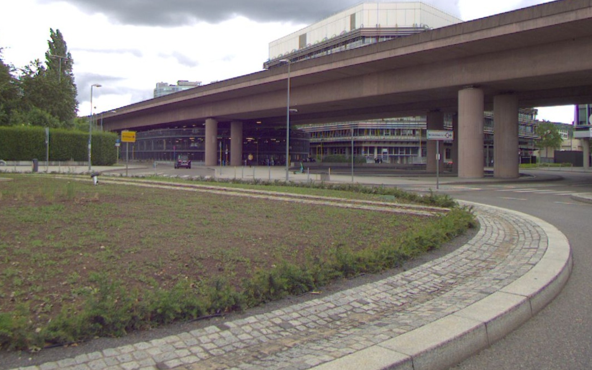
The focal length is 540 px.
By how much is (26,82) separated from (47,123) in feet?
22.5

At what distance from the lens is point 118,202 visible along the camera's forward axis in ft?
34.4

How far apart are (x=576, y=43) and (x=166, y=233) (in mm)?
41617

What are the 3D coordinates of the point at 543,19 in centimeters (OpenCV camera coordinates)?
(1649, -1088, 3918)

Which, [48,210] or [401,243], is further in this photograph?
[48,210]

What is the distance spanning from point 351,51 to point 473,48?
1107 cm

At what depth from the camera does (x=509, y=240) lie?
29.8 ft

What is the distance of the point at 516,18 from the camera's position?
133 feet

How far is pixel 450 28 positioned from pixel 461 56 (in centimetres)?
492

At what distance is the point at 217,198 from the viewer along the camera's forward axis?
12.1m

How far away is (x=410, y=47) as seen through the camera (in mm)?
48982

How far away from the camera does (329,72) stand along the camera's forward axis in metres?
61.7

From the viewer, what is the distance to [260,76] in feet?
220

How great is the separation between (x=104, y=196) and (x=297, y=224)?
4.76m

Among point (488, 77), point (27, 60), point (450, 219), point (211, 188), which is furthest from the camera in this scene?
point (27, 60)

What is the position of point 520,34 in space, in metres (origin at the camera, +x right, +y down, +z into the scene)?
(16.53, -10.92, 43.19)

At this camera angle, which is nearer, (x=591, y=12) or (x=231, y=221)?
(x=231, y=221)

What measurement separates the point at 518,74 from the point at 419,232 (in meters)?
42.7

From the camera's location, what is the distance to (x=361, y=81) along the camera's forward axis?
5860 cm

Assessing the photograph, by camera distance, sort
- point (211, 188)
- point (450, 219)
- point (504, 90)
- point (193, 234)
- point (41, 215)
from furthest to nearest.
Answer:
point (504, 90), point (211, 188), point (450, 219), point (41, 215), point (193, 234)

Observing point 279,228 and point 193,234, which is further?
point 279,228

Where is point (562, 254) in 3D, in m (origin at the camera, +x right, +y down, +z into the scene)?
(3.32, 0.82, 7.64)

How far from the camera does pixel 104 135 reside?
63.4m
